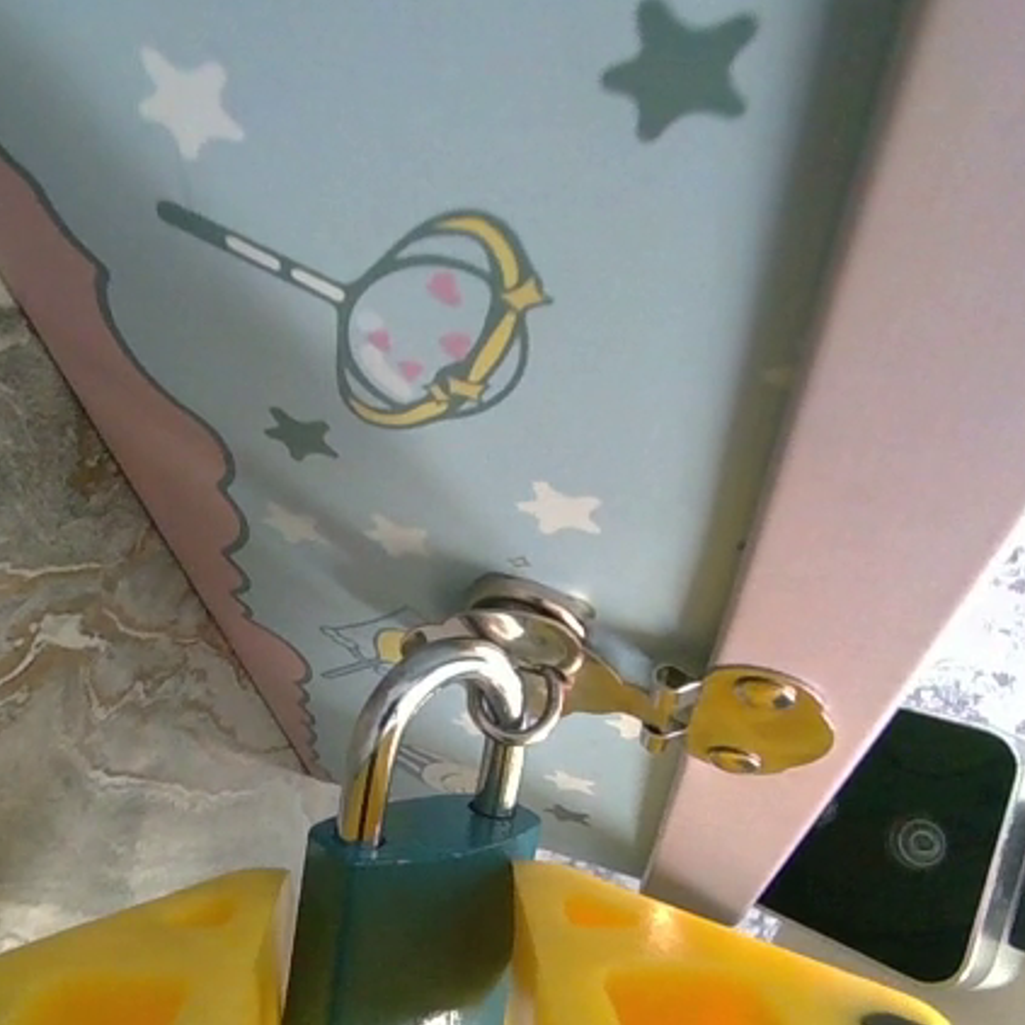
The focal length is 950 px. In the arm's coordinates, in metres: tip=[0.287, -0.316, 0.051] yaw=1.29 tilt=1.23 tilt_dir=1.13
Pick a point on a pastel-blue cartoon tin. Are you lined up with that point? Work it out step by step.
Pastel-blue cartoon tin: at (563, 248)
Where the gripper would land if it went straight down: (393, 919)
Error right in the picture ≈ 0.001 m
Error up in the picture ≈ 0.066 m
Picture right, in the arm's axes = (cos(yaw), sin(yaw)) = (cos(1.29), sin(1.29)) = (0.277, 0.961)
Picture up, in the arm's axes = (-sin(yaw), cos(yaw)) = (-0.961, 0.277)
Move = error right × picture right + error up × picture up = 0.001 × (0.277, 0.961) + 0.066 × (-0.961, 0.277) = (-0.063, 0.019) m
New position = tip + move = (0.287, -0.316) + (-0.063, 0.019) = (0.224, -0.297) m
Length of the move = √((-0.063)² + 0.019²) = 0.066 m
Lined up (within 0.02 m)? 0.066 ≥ 0.02, so no
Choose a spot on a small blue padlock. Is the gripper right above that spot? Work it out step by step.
Small blue padlock: at (403, 948)
Where the gripper would land if it went straight down: (393, 919)
Error right in the picture ≈ -0.005 m
Error up in the picture ≈ 0.004 m
Picture right, in the arm's axes = (cos(yaw), sin(yaw)) = (cos(1.29), sin(1.29)) = (0.277, 0.961)
Picture up, in the arm's axes = (-sin(yaw), cos(yaw)) = (-0.961, 0.277)
Move = error right × picture right + error up × picture up = -0.005 × (0.277, 0.961) + 0.004 × (-0.961, 0.277) = (-0.005, -0.004) m
New position = tip + move = (0.287, -0.316) + (-0.005, -0.004) = (0.282, -0.320) m
Length of the move = √((-0.005)² + (-0.004)²) = 0.006 m
Lined up (within 0.02 m)? 0.006 < 0.02, so yes
